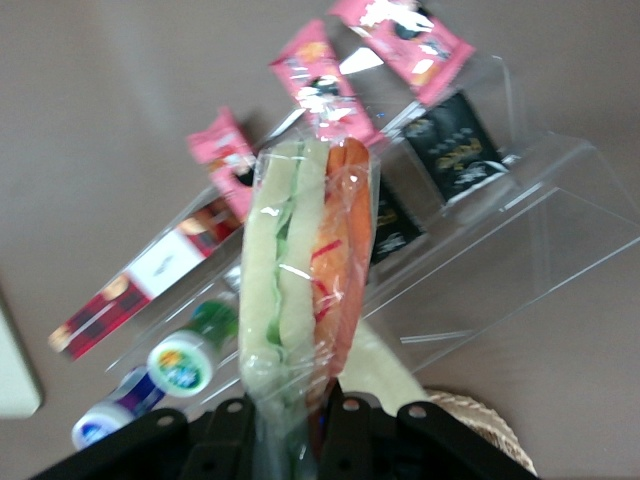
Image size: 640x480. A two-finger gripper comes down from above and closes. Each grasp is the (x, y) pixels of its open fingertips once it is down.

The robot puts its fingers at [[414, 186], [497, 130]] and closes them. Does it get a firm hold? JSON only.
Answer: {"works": true}

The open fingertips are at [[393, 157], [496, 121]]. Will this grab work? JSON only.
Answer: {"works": true}

